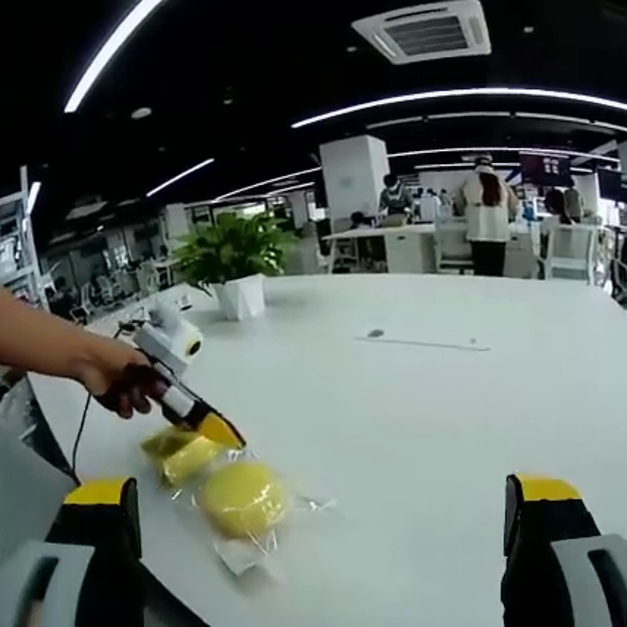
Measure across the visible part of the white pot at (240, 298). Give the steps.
Actual span ~ 14.0 cm
Edge pixels: (219, 304), (263, 293)
Span in pixels = sqrt((263 - 219)**2 + (304 - 293)**2) = 45 px
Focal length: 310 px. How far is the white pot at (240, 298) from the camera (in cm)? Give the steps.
Distance = focal length * actual span / span in pixels = 310 * 14.0 / 45 = 96.4 cm
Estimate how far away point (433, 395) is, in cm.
43.2
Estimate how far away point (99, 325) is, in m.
1.338
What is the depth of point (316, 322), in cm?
79.5
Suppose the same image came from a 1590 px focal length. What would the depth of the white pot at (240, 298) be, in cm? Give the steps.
Distance = focal length * actual span / span in pixels = 1590 * 14.0 / 45 = 494.7 cm
